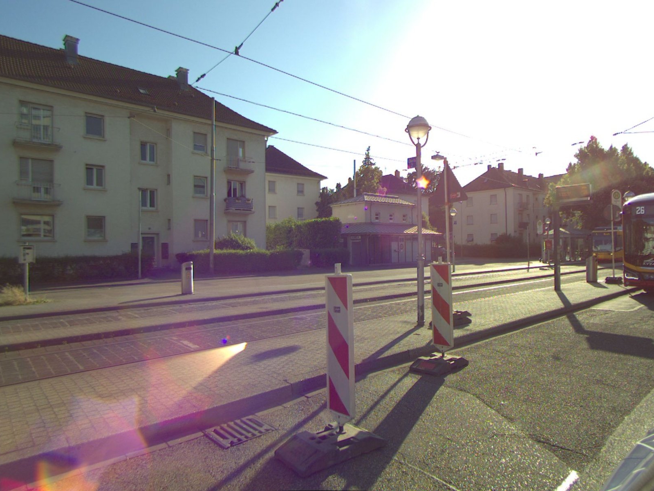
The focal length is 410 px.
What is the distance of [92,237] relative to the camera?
23.5 meters

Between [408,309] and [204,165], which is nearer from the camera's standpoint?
[408,309]

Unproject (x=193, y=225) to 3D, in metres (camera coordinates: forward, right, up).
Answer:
(27.36, -9.04, 1.32)

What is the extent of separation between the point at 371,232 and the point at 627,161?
3640 cm

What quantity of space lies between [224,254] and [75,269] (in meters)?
7.61

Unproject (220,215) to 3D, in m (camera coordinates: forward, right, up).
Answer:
(28.70, -7.59, 2.05)

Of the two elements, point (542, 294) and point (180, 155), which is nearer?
point (542, 294)

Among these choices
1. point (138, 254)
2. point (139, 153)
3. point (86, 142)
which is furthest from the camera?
point (139, 153)

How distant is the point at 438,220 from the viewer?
256ft

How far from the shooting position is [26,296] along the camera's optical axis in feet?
45.9

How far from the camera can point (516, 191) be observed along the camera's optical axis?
199 feet

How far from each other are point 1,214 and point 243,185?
14402 millimetres

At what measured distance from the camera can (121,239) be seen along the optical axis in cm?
2440

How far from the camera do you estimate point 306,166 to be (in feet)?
171

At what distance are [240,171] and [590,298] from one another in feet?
79.4

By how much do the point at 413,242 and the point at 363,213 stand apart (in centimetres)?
531

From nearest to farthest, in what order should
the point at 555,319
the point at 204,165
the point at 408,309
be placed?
the point at 555,319 < the point at 408,309 < the point at 204,165

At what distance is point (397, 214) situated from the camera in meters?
38.4

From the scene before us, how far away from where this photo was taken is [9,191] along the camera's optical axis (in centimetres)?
2087

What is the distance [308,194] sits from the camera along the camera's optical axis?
51.2 meters

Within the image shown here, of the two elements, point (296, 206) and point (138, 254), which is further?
point (296, 206)

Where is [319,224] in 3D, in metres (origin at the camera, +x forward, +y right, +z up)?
(31.44, -0.56, 1.59)

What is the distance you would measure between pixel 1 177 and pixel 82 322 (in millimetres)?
16945
